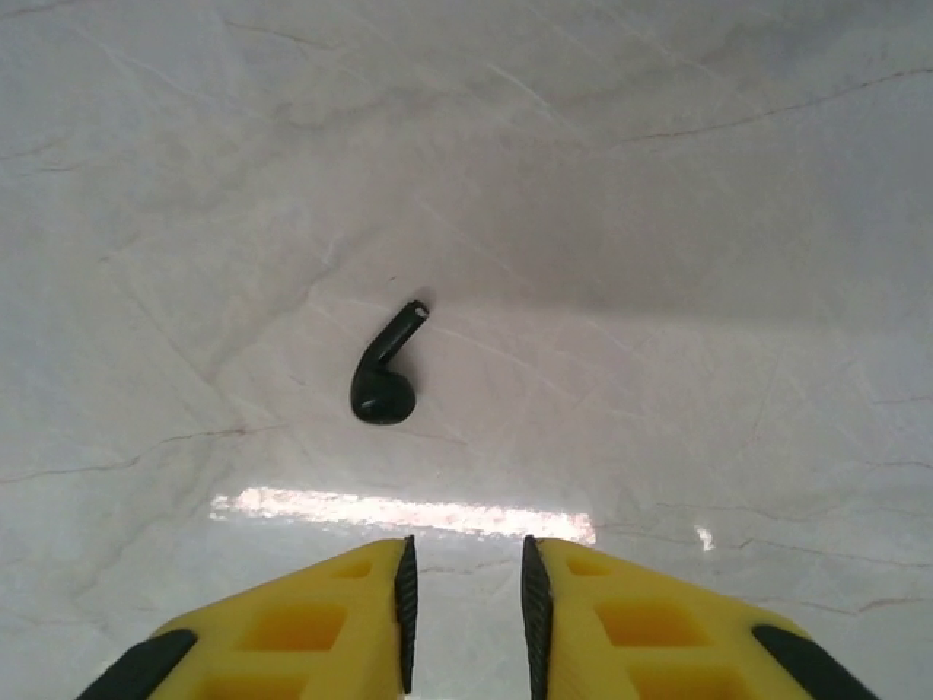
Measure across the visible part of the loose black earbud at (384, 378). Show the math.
Physical size ~ 2.7 cm
Opposite edges: (378, 423), (394, 316)
Apparent size = sqrt((394 - 378)**2 + (423 - 316)**2) = 108 px
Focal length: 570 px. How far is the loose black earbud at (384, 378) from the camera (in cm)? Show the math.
Distance = focal length * physical size / apparent size = 570 * 2.7 / 108 = 14.2 cm
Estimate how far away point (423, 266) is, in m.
0.141
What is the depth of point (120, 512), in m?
0.171
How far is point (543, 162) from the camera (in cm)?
13.1
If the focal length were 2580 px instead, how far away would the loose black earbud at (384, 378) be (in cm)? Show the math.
Distance = focal length * physical size / apparent size = 2580 * 2.7 / 108 = 64.5 cm
